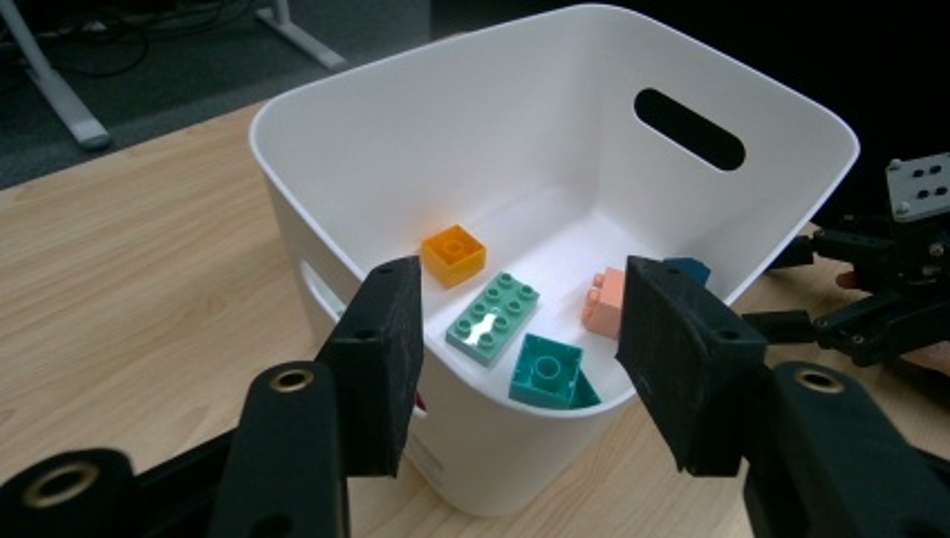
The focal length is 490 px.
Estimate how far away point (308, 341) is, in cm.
29.5
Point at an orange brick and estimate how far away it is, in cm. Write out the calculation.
Pixel: (451, 254)
Opposite edges: (441, 230), (465, 278)
Size in the image = √((465 − 441)² + (278 − 230)²) = 54 px
Physical size ≈ 3.7 cm
Distance = focal length × physical size ÷ size in the image = 490 × 3.7 ÷ 54 = 33.6 cm
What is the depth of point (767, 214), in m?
0.293
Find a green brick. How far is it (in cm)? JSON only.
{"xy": [494, 317], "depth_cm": 30.3}
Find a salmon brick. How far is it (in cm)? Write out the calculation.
Pixel: (606, 301)
Opposite edges: (598, 333), (607, 266)
Size in the image = √((607 − 598)² + (333 − 266)²) = 68 px
Physical size ≈ 4.3 cm
Distance = focal length × physical size ÷ size in the image = 490 × 4.3 ÷ 68 = 31.0 cm
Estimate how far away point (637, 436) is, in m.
0.286
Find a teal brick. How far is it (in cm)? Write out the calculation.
Pixel: (547, 370)
Opposite edges: (516, 366), (579, 382)
Size in the image = √((579 − 516)² + (382 − 366)²) = 65 px
Physical size ≈ 3.5 cm
Distance = focal length × physical size ÷ size in the image = 490 × 3.5 ÷ 65 = 26.4 cm
